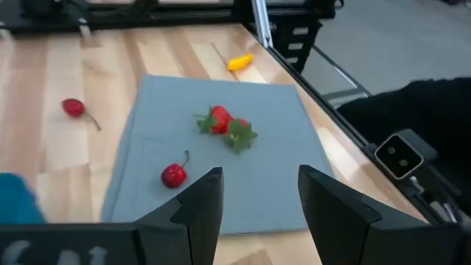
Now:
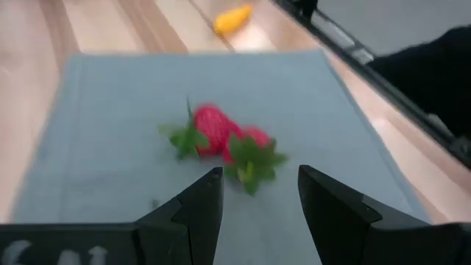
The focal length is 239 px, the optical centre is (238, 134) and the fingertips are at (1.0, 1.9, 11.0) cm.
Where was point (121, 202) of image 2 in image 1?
[168, 150]
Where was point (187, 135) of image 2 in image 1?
[206, 120]
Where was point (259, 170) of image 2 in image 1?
[242, 141]
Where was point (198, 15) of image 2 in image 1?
[219, 59]
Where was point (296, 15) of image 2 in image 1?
[285, 63]
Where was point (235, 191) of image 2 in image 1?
[229, 152]
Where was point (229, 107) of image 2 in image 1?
[231, 109]
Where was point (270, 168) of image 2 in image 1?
[248, 140]
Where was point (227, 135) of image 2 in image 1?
[228, 122]
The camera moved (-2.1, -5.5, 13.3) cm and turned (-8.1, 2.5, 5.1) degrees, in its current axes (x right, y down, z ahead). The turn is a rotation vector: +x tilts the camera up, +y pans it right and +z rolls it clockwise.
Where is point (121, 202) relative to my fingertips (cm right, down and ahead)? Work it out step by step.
Match in image 1: (168, 150)
Lens distortion: small
Corrected for the turn = (168, 150) rotated by (8.1, -2.5, -5.1) degrees = (157, 123)
Parallax in y = 123 - 202 = -79 px
Pixels from centre = 123 - 134 = -11 px
Depth = (focal length * move down - pixels from centre * move ahead) / parallax = (239 * (-5.5) - (-11) * 13.3) / (-79) = (-1314.5 - (-146.3)) / (-79) = -1168.2 / (-79) = 14.8 cm
Right of the camera = (x - centre x) * depth / focal length = (121 - 238) * 14.8 / 239 = -7.2 cm
Down from the camera = (y - centre y) * depth / focal length = (202 - 134) * 14.8 / 239 = 4.2 cm
Offset = (right, down, depth) - fingertips = (-7.2, 4.2, 14.8) - (1.0, 1.9, 11.0) = (-8.2, 2.3, 3.8) cm
Between the fingers? no
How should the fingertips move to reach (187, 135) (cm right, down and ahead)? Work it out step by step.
Match in image 1: (206, 120)
Lens distortion: small
Corrected for the turn = (206, 120) rotated by (8.1, -2.5, -5.1) degrees = (192, 89)
Parallax in y = 89 - 135 = -46 px
Pixels from centre = 89 - 134 = -45 px
Depth = (focal length * move down - pixels from centre * move ahead) / parallax = (239 * (-5.5) - (-45) * 13.3) / (-46) = (-1314.5 - (-598.5)) / (-46) = -716 / (-46) = 15.6 cm
Right of the camera = (x - centre x) * depth / focal length = (187 - 238) * 15.6 / 239 = -3.3 cm
Down from the camera = (y - centre y) * depth / focal length = (135 - 134) * 15.6 / 239 = 0.1 cm
Offset = (right, down, depth) - fingertips = (-3.3, 0.1, 15.6) - (1.0, 1.9, 11.0) = (-4.3, -1.8, 4.6) cm
Between the fingers? no
